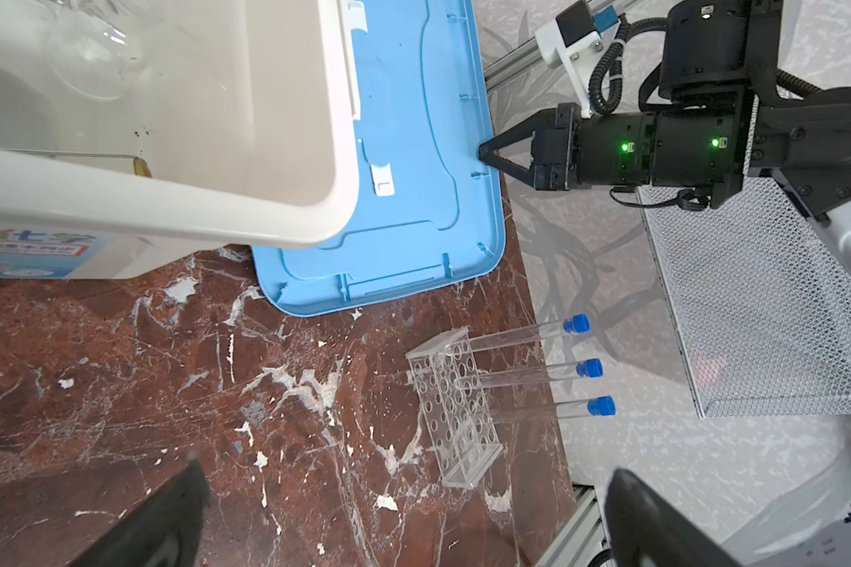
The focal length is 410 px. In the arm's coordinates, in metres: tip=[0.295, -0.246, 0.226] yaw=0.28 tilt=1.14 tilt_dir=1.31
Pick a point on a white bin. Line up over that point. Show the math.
White bin: pixel (236, 115)
Going straight down, the gripper lands at: (101, 477)
Offset right in the picture ≈ -0.012 m (as if seen from straight overhead; perspective puts the point's pixel right of the landing spot)
Offset up in the picture ≈ 0.158 m
Picture right, in the arm's axes = (cos(yaw), sin(yaw)) = (cos(0.28), sin(0.28)) = (0.961, 0.276)
Picture up, in the arm's axes = (-sin(yaw), cos(yaw)) = (-0.276, 0.961)
Move = offset right × picture right + offset up × picture up = -0.012 × (0.961, 0.276) + 0.158 × (-0.276, 0.961) = (-0.055, 0.149) m
Goal = tip + move = (0.295, -0.246) + (-0.055, 0.149) = (0.240, -0.097) m
Length of the move = √((-0.055)² + 0.149²) = 0.159 m
Lined up before moving (within 0.02 m)? 0.159 ≥ 0.02, so no
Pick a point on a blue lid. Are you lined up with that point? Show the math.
Blue lid: pixel (419, 240)
Going straight down, the gripper lands at: (101, 477)
Offset right in the picture ≈ 0.191 m
Offset up in the picture ≈ 0.183 m
Picture right, in the arm's axes = (cos(yaw), sin(yaw)) = (cos(0.28), sin(0.28)) = (0.961, 0.276)
Picture up, in the arm's axes = (-sin(yaw), cos(yaw)) = (-0.276, 0.961)
Move = offset right × picture right + offset up × picture up = 0.191 × (0.961, 0.276) + 0.183 × (-0.276, 0.961) = (0.133, 0.229) m
Goal = tip + move = (0.295, -0.246) + (0.133, 0.229) = (0.428, -0.017) m
Length of the move = √(0.133² + 0.229²) = 0.265 m
Lined up (within 0.02 m)? 0.265 ≥ 0.02, so no
